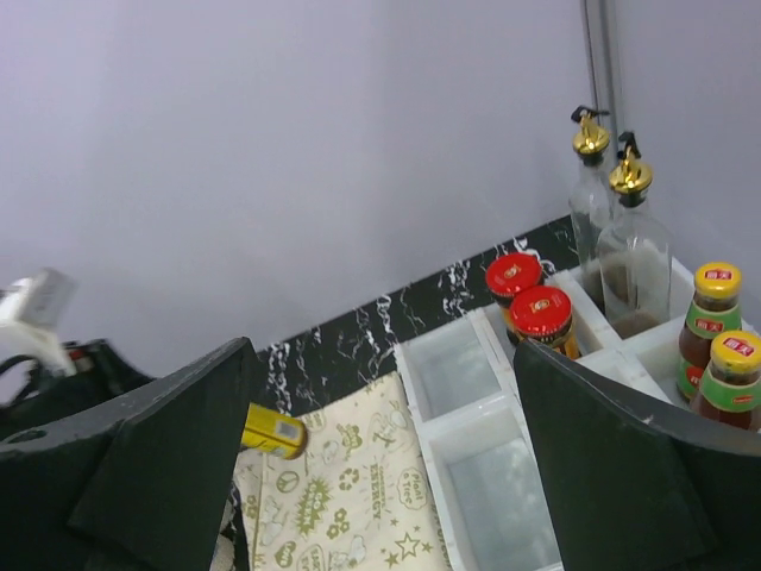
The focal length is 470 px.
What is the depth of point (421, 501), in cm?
52.2
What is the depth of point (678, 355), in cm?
50.3
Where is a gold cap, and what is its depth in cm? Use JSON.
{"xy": [717, 278], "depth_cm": 38.6}
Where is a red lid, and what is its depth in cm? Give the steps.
Location: (540, 312)
Endpoints: (514, 323), (569, 299)
Span in pixels = √((569 − 514)² + (323 − 299)²) = 60 px
Physical span ≈ 6.3 cm
Distance from the camera = focal length × physical span / span in pixels = 470 × 6.3 / 60 = 49.4 cm
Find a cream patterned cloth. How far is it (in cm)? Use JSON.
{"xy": [347, 506], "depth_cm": 55.9}
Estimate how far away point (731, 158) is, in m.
0.482
